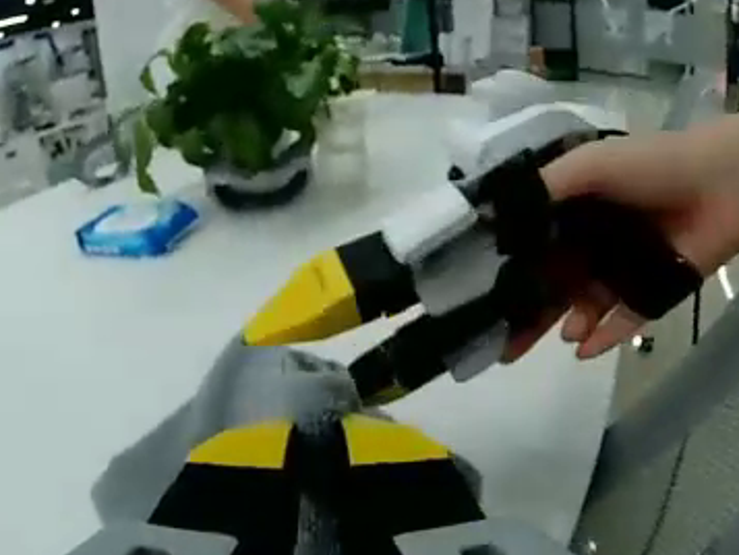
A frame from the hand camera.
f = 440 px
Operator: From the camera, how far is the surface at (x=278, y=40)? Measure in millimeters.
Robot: 538 millimeters.
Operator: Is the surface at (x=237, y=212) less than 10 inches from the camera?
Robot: no
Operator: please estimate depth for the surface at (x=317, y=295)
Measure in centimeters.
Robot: Maybe 15.9 centimeters.
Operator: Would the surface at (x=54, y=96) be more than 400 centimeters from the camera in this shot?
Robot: no
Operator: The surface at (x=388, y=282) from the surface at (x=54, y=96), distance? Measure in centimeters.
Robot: Somewhere around 351.4 centimeters.
